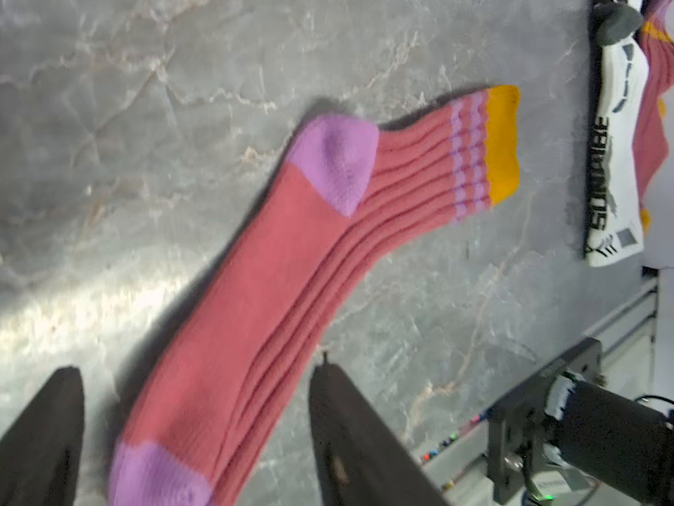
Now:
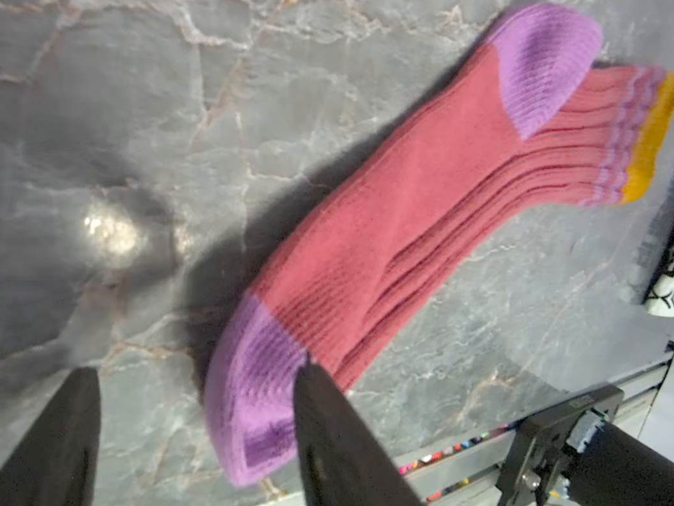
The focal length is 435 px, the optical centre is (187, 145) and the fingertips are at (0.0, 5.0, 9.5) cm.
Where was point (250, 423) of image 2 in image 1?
out of view
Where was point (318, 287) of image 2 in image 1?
[186, 408]
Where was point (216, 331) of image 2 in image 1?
[106, 473]
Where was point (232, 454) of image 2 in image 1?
out of view
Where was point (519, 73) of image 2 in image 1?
[325, 169]
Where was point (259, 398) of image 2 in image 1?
out of view
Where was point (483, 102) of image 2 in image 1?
[300, 204]
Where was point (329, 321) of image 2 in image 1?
[199, 434]
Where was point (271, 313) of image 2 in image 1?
[152, 442]
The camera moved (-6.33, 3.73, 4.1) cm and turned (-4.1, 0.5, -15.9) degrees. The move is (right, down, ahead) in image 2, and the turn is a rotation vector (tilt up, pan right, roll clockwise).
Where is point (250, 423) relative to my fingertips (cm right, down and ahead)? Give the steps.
In image 1: out of view, so can't triangulate
Estimated depth ≈ 12.5 cm
Right of the camera ≈ 1.8 cm
Down from the camera ≈ 7.5 cm
Offset = (right, down, depth) − fingertips = (1.8, 7.5, 12.5) − (0.0, 5.0, 9.5) = (1.8, 2.5, 3.0) cm
Would closing now pinch that exact spot? no
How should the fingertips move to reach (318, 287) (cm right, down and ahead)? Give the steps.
In image 1: (186, 408)
Lens distortion: small
Corrected for the turn = (186, 408) rotated by (4.1, -0.5, 15.9) degrees = (117, 357)
Disparity in x = 117 − 318 = -201 px
Pixels from centre = 117 − 187 = -70 px
Depth = (focal length × move right − pixels from centre × move ahead) / disparity = (435 × (-6.33) − (-70) × 4.1) / (-201) = (-2753.55 − (-287)) / (-201) = -2466.55 / (-201) = 12.3 cm
Right of the camera ≈ 3.7 cm
Down from the camera ≈ 3.7 cm
Offset = (right, down, depth) − fingertips = (3.7, 3.7, 12.3) − (0.0, 5.0, 9.5) = (3.7, -1.3, 2.8) cm
Would closing now pinch that exact spot? no
